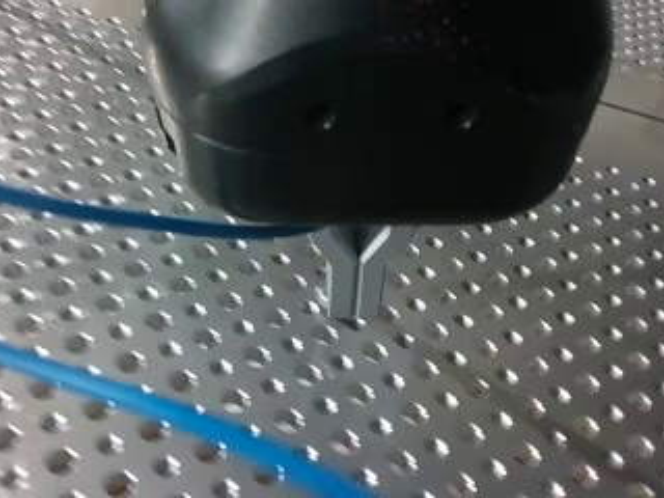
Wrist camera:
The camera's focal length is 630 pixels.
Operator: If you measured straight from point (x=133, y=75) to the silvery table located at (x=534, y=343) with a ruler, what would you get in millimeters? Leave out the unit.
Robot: 247
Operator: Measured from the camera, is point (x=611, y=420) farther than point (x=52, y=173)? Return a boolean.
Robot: False
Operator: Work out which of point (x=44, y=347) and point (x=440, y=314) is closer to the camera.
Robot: point (x=44, y=347)
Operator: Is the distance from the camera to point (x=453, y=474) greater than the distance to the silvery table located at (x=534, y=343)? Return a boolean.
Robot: False
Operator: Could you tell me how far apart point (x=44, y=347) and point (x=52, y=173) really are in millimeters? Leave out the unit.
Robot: 95
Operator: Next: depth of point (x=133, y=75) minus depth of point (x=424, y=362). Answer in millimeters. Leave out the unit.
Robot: 101
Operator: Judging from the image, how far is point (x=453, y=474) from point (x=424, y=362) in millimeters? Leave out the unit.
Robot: 45
